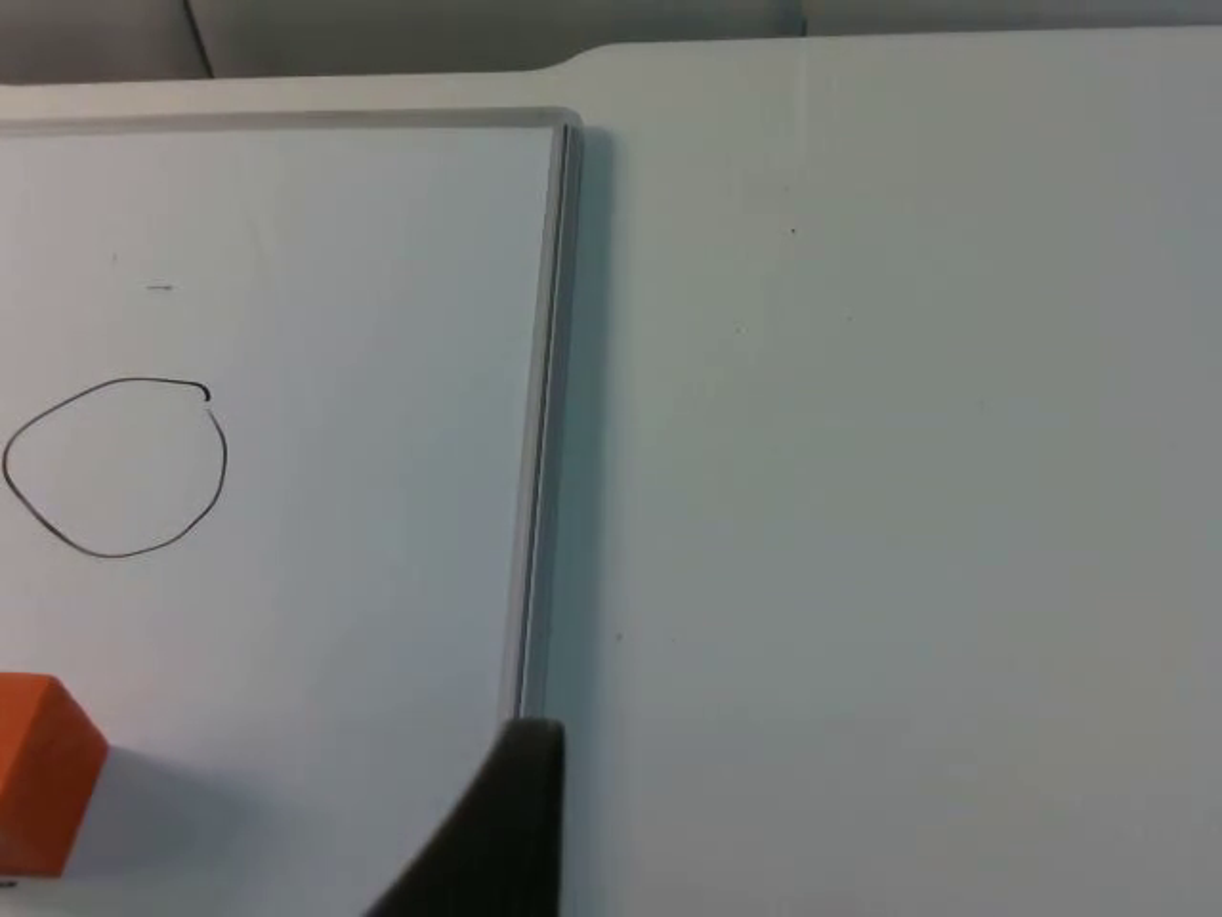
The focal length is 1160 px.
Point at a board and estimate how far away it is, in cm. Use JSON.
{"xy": [344, 249], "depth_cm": 59.2}
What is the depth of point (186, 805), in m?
0.402
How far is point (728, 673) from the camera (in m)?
0.429
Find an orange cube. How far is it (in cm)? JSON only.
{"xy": [41, 768], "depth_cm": 37.0}
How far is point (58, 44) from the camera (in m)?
0.781
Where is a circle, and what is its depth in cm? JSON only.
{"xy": [115, 470], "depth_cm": 50.0}
